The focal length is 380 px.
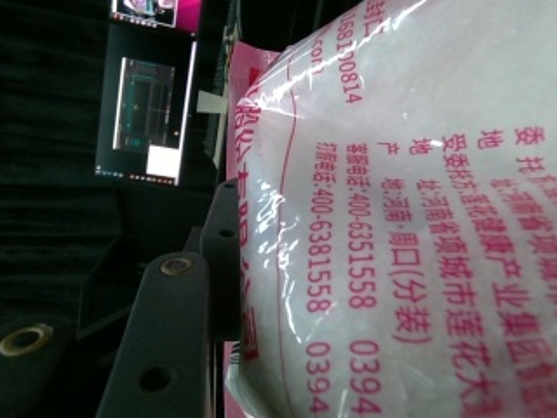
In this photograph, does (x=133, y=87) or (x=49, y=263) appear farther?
(x=49, y=263)

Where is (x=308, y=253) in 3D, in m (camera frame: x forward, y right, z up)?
(0.076, 0.006, -0.009)

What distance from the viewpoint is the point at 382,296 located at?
0.219 feet

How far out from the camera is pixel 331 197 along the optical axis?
0.084m

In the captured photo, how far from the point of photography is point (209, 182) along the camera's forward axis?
177.3 cm

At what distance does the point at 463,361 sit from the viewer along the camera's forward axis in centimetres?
6.0

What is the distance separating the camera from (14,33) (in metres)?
1.798

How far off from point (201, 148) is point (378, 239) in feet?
5.624

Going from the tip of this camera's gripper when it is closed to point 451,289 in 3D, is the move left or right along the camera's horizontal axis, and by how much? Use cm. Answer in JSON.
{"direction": "right", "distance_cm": 2.1}

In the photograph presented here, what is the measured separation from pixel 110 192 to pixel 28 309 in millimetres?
816

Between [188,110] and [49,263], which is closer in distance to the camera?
[188,110]

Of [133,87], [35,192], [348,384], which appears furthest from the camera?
[35,192]

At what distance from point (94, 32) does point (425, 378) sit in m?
2.206

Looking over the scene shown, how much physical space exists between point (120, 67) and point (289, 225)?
5.796 ft

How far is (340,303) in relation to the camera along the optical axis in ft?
0.223

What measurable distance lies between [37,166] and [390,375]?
7.492 ft

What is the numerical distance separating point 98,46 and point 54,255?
3.684ft

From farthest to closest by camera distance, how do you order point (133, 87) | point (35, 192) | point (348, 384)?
point (35, 192) > point (133, 87) > point (348, 384)

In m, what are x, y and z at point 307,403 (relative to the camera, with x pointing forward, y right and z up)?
(0.064, 0.005, -0.033)

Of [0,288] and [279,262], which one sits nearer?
[279,262]

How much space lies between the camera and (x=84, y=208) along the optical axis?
2018 millimetres

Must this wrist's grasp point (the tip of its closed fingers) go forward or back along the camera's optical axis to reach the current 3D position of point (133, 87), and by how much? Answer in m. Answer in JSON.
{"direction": "forward", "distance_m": 1.507}

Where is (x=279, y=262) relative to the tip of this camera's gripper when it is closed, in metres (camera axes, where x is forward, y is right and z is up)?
(-0.034, -0.010, -0.009)

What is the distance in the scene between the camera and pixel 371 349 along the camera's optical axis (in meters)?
0.063

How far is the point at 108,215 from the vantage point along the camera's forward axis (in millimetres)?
2039

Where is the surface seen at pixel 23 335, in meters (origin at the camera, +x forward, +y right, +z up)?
(0.067, -0.045, -0.022)

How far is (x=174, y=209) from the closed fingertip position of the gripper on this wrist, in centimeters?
188.1
